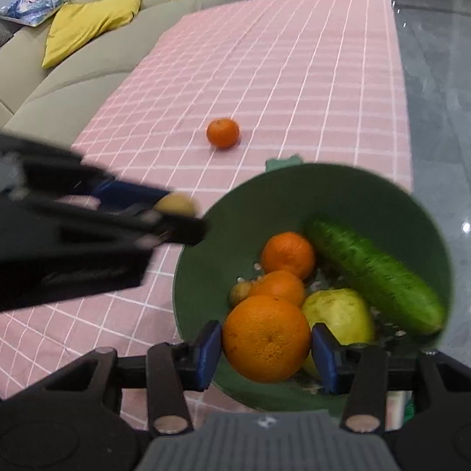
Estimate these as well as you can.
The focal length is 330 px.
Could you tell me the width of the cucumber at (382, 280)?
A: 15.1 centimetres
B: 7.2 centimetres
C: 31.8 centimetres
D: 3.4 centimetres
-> D
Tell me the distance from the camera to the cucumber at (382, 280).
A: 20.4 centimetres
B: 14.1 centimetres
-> A
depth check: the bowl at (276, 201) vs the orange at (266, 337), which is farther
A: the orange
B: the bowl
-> B
